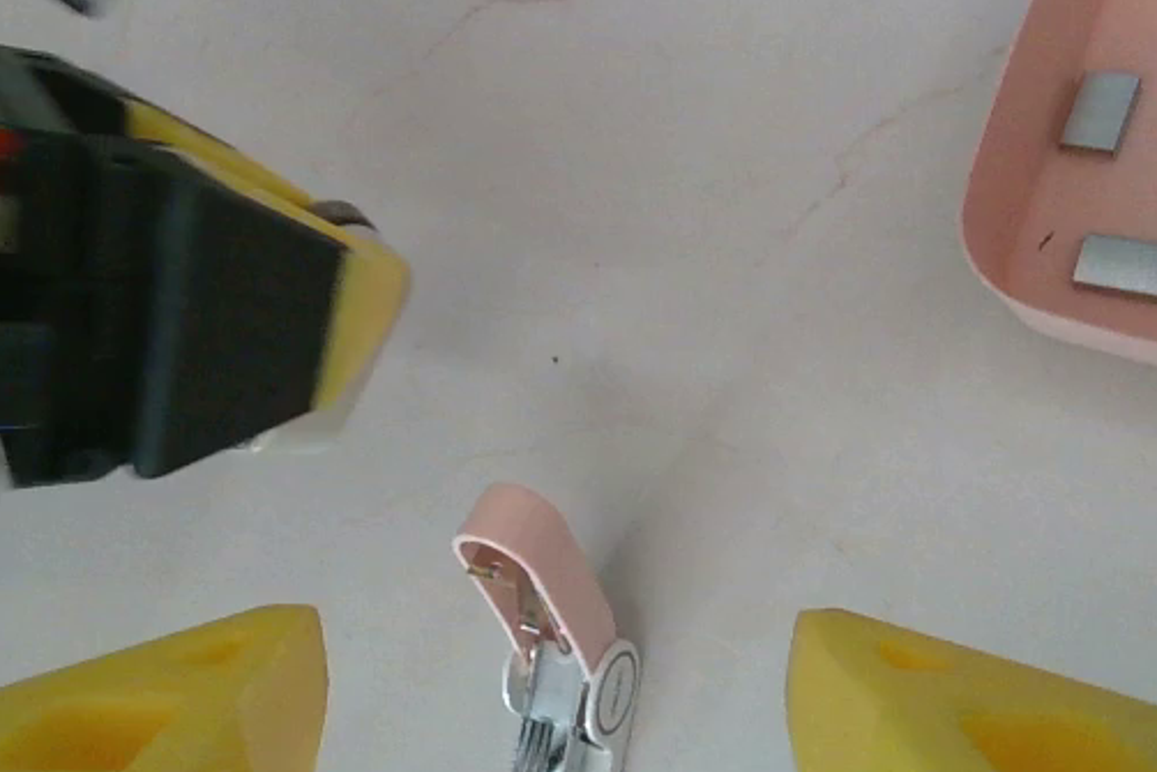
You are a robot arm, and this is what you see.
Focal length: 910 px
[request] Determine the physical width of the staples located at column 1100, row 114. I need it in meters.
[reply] 0.012 m
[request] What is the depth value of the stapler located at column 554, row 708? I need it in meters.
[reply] 0.227 m
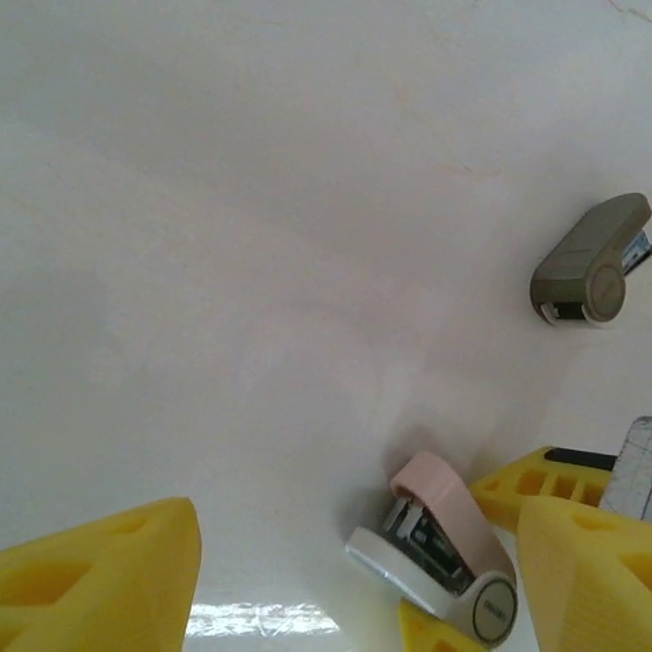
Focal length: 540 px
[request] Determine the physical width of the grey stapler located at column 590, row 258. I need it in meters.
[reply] 0.034 m
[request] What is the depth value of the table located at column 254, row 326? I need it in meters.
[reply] 0.166 m
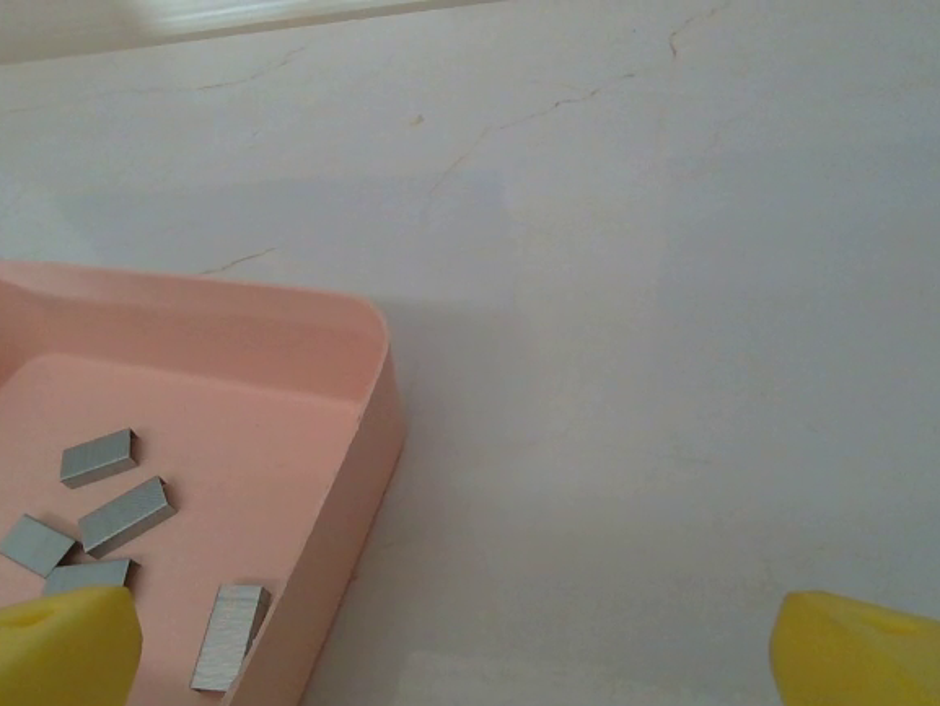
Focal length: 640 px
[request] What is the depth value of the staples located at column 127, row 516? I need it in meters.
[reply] 0.189 m
